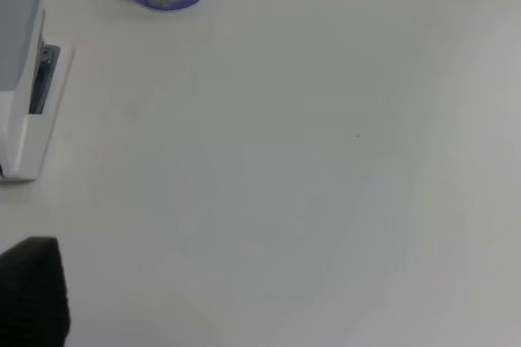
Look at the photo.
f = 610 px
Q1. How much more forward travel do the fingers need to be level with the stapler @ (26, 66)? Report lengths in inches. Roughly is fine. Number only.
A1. 11

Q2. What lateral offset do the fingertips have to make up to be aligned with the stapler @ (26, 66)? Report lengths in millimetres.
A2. 174 to the left

